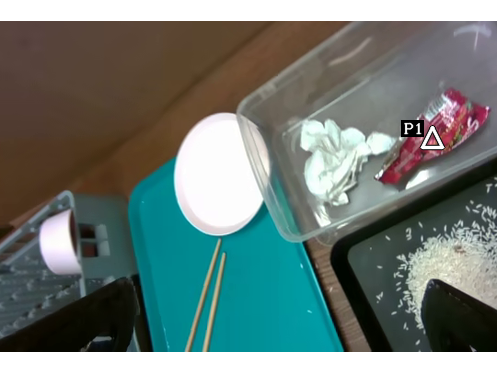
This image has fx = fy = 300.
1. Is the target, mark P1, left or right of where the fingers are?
right
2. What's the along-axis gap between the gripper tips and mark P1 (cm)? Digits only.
25.7
